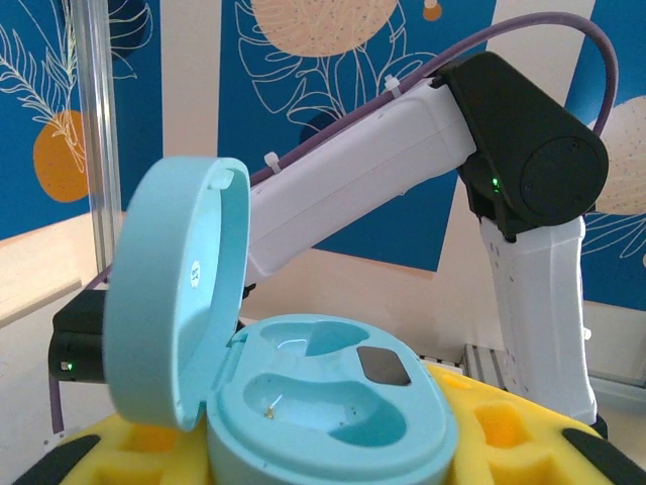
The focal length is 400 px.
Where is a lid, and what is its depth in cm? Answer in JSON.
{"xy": [174, 300], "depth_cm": 5.8}
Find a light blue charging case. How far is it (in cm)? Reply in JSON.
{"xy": [306, 398], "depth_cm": 7.5}
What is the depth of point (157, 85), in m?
0.699
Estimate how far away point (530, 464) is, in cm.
6.3
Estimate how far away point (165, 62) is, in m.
0.683
